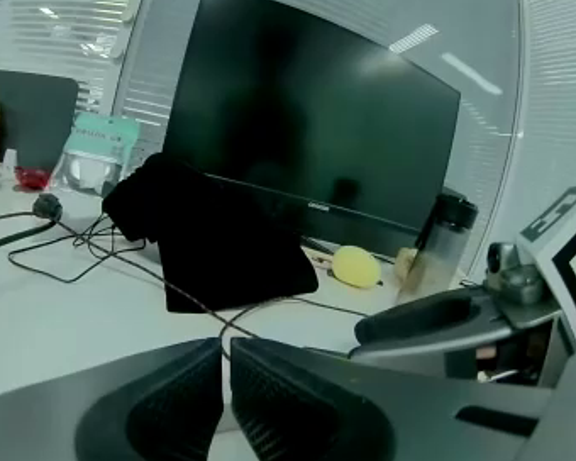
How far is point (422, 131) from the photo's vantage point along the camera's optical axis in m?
0.534

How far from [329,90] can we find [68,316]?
51.0 cm

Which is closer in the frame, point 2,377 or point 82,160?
point 2,377

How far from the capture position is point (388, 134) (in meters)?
0.509

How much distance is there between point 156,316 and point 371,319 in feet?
0.627

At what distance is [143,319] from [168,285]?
4.8cm

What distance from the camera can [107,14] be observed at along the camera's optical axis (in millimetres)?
384

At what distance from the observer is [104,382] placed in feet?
0.174

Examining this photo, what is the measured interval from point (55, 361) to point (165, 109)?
54.9 cm

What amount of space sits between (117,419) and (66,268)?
0.254 meters

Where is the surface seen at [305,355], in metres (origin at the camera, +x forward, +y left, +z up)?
(0.093, -0.008, -0.047)

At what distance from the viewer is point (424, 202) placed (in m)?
0.586

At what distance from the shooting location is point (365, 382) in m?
0.071

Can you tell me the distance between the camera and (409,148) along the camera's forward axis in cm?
53.4

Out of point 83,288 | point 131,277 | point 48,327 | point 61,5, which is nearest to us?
point 48,327

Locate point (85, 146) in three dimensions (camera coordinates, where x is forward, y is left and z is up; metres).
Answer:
(0.423, 0.429, 0.184)

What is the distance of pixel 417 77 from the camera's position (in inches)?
19.61

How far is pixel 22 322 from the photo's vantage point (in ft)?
0.404

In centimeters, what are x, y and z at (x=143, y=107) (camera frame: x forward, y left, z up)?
(48.2, 31.9, 28.5)

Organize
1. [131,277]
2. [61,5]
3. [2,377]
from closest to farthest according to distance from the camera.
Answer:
1. [2,377]
2. [131,277]
3. [61,5]

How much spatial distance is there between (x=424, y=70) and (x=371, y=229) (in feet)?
1.299

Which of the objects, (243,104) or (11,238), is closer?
(11,238)
